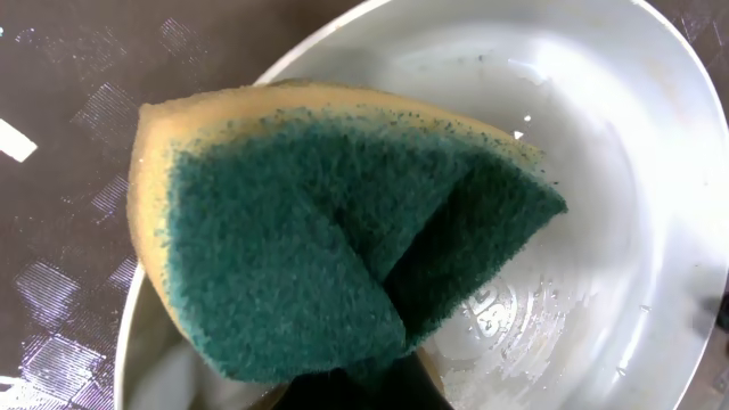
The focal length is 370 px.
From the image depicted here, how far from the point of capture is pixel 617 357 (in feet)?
0.46

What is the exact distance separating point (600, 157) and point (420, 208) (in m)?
0.08

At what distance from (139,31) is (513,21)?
0.268ft

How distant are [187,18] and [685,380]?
0.20m

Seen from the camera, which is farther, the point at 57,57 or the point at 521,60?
the point at 521,60

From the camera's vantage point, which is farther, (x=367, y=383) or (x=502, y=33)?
(x=502, y=33)

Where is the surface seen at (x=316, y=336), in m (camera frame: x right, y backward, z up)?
(-0.009, -0.064, -0.023)

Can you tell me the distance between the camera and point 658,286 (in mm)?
134

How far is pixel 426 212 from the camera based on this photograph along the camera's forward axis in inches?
2.59

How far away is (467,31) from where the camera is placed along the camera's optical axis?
0.283 ft

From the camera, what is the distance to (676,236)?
0.13 m

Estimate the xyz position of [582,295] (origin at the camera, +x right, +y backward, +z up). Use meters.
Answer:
(0.076, -0.129, -0.032)

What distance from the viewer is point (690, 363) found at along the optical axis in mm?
136

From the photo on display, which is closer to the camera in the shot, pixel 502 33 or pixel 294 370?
pixel 294 370

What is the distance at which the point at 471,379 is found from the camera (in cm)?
12.3

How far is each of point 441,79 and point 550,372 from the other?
4.45 inches

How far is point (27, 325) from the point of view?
76 millimetres

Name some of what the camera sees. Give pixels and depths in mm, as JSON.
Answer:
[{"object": "folded green-and-yellow sponge", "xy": [320, 240], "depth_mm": 59}]
